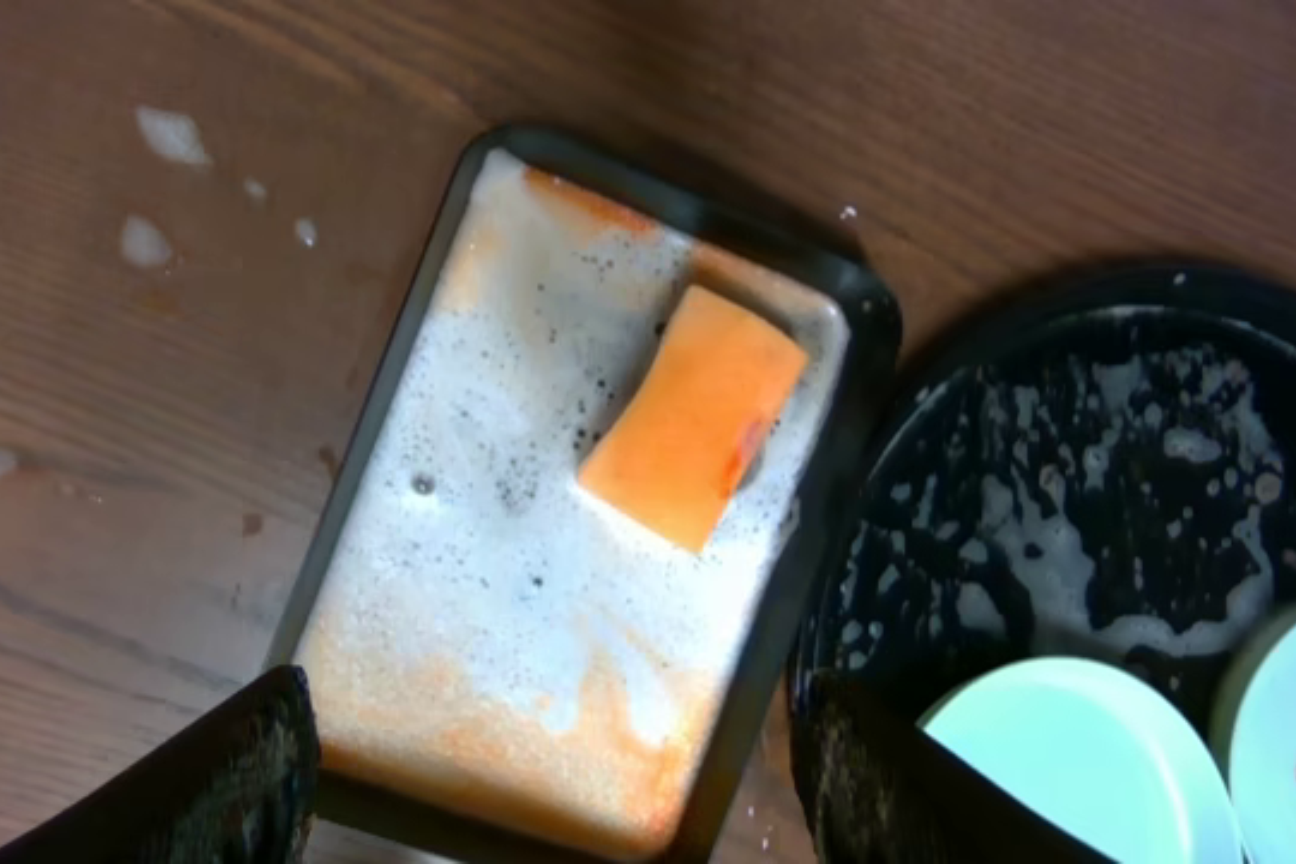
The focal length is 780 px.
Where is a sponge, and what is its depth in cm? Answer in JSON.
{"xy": [694, 414], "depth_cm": 30.4}
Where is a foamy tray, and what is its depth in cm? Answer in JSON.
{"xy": [1081, 457], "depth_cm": 35.3}
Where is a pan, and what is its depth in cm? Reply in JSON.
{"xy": [500, 598], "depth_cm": 32.0}
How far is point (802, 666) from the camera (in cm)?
33.5
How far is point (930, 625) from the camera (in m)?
0.346
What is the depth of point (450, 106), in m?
0.325
